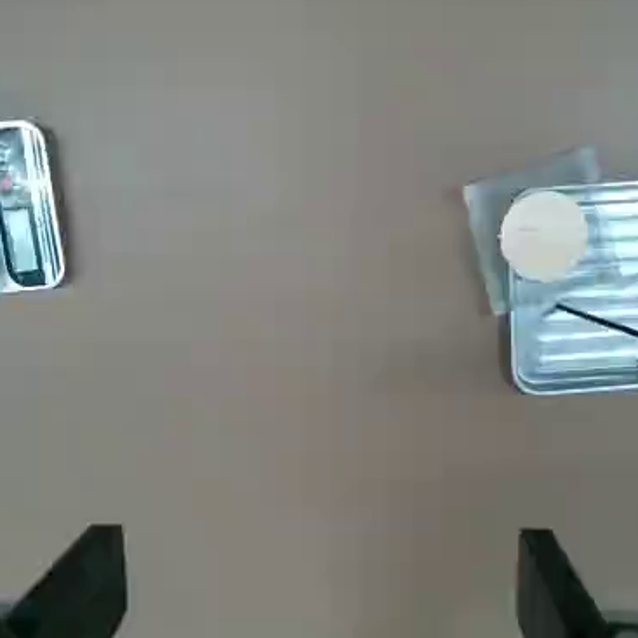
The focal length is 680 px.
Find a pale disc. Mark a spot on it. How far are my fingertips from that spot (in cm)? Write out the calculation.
Where the fingertips would meet: at (325, 539), depth ≈ 15.6 cm
Pale disc: at (544, 235), depth ≈ 62.5 cm
Ahead = object depth - fingertip depth = 62.5 - 15.6 = 46.9 cm
Right of the fingertips ≈ 17.9 cm
Down from the fingertips ≈ -13.0 cm
Distance = √(ahead² + right² + down²) = √(46.9² + 17.9² + (-13.0)²) = 51.9 cm
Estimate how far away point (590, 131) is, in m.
0.623
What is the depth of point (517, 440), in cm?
67.4
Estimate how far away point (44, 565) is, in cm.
67.8
